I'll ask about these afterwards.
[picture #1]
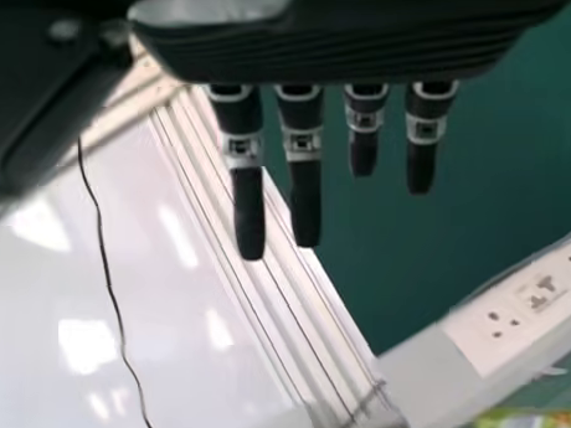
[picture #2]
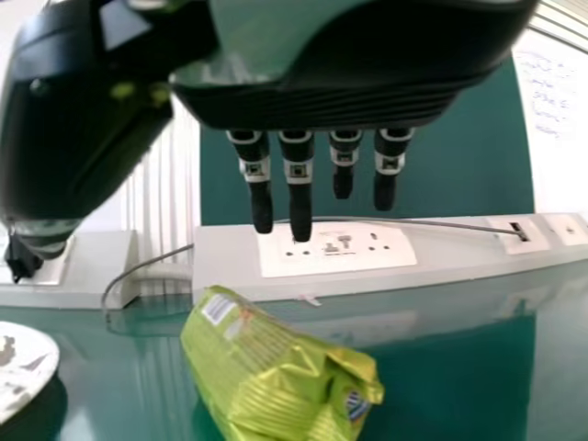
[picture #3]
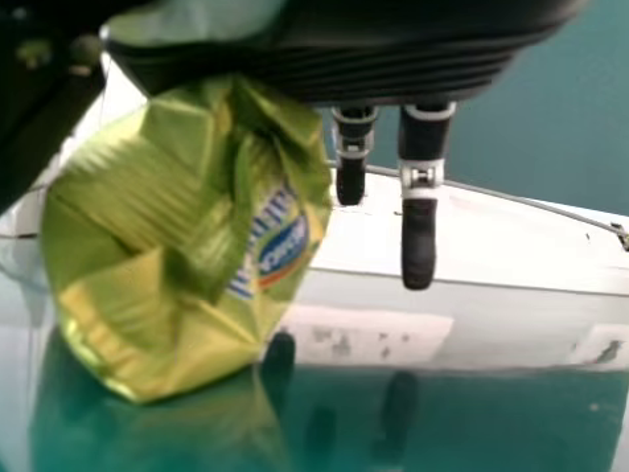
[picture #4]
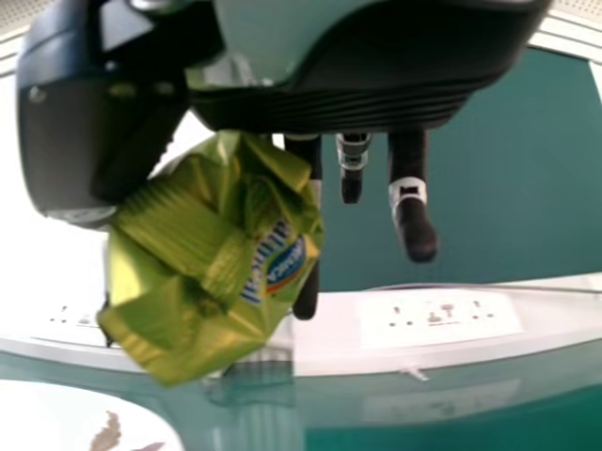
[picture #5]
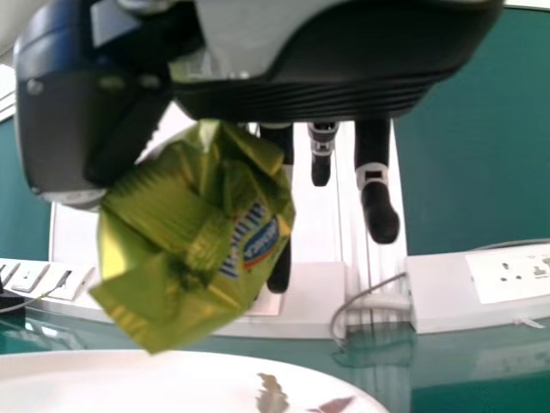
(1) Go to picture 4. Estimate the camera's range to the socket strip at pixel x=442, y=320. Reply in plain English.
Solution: The socket strip at pixel x=442, y=320 appears at a camera distance of 467 millimetres.
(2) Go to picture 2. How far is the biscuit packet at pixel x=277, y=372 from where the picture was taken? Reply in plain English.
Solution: The range from the camera to the biscuit packet at pixel x=277, y=372 is 100 millimetres.
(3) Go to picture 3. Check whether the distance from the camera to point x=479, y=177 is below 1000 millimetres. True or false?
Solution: true
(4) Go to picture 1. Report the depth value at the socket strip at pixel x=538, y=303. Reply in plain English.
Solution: From the look of it, the socket strip at pixel x=538, y=303 is 473 millimetres from the camera.
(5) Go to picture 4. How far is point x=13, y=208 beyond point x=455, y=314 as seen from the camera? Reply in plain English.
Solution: Along the optical axis, point x=13, y=208 is offset behind point x=455, y=314 by 71 millimetres.
